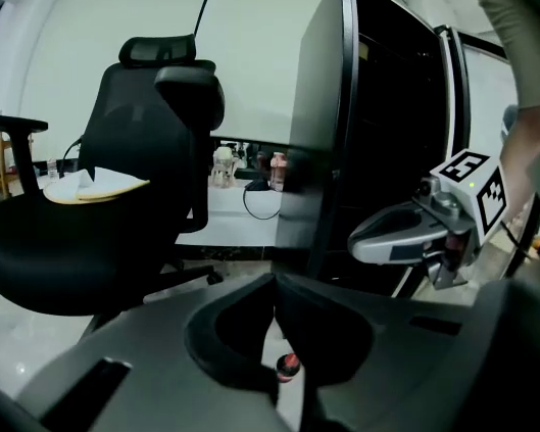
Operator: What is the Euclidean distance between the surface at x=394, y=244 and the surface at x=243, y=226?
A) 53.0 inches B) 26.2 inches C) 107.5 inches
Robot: B
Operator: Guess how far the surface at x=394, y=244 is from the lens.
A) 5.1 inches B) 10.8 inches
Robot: A
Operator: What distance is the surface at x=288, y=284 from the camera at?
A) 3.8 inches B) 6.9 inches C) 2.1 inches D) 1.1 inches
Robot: A
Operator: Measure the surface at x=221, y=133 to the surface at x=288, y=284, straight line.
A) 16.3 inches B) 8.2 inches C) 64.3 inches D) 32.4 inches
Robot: D
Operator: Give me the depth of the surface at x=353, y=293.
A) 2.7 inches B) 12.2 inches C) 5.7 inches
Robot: A
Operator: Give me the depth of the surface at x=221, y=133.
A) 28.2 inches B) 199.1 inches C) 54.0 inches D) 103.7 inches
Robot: A
